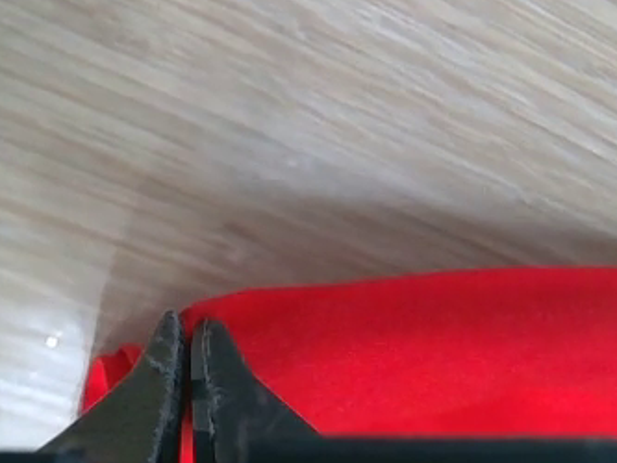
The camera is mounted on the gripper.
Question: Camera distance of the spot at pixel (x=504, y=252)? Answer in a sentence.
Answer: In camera coordinates, the spot at pixel (x=504, y=252) has a depth of 251 millimetres.

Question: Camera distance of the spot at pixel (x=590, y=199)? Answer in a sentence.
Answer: In camera coordinates, the spot at pixel (x=590, y=199) has a depth of 257 millimetres.

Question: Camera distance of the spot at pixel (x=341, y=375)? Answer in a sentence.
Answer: In camera coordinates, the spot at pixel (x=341, y=375) has a depth of 226 millimetres.

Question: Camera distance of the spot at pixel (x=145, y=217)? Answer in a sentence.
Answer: In camera coordinates, the spot at pixel (x=145, y=217) has a depth of 209 millimetres.

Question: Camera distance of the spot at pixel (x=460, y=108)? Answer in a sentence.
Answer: In camera coordinates, the spot at pixel (x=460, y=108) has a depth of 234 millimetres.

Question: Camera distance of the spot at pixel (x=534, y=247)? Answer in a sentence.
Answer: In camera coordinates, the spot at pixel (x=534, y=247) has a depth of 254 millimetres.

